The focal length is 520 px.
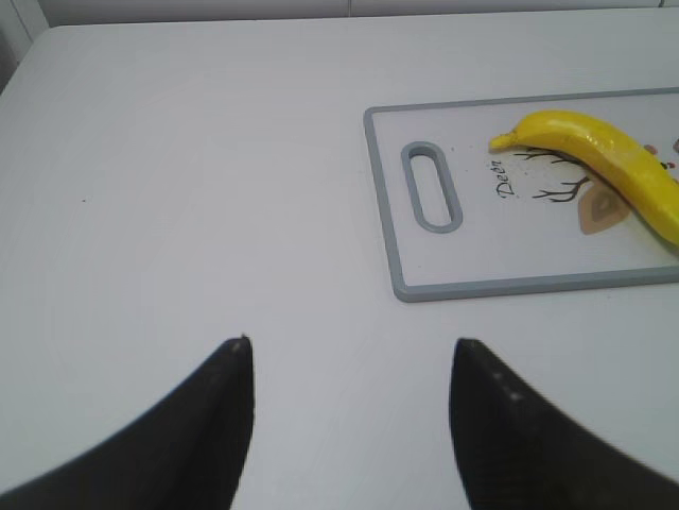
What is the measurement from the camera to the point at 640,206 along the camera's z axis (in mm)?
419

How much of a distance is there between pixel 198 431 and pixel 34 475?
30.7 centimetres

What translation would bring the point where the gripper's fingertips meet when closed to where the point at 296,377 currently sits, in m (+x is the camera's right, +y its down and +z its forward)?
(-0.033, 0.061, 0.233)

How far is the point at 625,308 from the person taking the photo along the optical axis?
0.39m

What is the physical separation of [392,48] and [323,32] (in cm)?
8.7

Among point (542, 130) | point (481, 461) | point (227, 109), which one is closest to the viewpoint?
point (481, 461)

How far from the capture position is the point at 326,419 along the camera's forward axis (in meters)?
0.34

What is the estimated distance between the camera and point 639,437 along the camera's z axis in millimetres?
328

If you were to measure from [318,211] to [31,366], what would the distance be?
0.24 meters

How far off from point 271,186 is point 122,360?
18.9 centimetres

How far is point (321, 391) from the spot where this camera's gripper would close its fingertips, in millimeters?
238

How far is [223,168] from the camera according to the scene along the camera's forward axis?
47.9 cm

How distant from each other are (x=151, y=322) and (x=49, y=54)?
1.303 feet

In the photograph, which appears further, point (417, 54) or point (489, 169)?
point (417, 54)

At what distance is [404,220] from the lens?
0.43 metres

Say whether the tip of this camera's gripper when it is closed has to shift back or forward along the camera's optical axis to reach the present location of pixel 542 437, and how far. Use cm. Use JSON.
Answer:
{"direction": "back", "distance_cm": 4.2}

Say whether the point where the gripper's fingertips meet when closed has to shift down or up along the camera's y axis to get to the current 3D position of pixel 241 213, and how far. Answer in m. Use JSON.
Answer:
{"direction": "up", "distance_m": 0.055}

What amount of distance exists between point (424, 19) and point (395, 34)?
49 millimetres

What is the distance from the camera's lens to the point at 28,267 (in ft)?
1.35

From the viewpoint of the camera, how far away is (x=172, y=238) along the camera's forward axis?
0.43 meters

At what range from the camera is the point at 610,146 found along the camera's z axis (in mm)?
439

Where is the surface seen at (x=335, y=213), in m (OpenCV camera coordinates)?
(-0.006, -0.023, 0.445)

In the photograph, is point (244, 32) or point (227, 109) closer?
point (227, 109)

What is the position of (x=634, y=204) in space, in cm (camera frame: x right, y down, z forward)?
(23.6, -2.8, 42.4)

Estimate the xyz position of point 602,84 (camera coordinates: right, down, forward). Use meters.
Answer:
(0.271, -0.162, 0.549)

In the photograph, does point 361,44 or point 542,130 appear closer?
point 542,130

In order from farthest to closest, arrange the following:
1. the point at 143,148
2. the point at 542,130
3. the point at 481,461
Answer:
the point at 143,148
the point at 542,130
the point at 481,461
